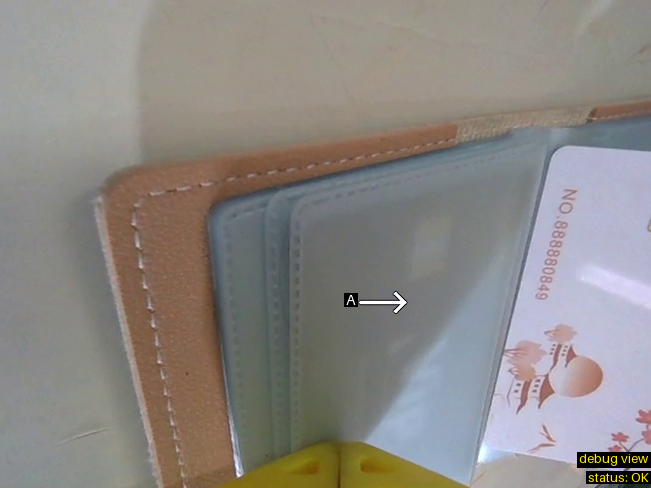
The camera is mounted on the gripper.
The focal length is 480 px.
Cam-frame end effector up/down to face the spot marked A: Up
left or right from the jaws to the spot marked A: Right
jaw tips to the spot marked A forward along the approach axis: 9 millimeters
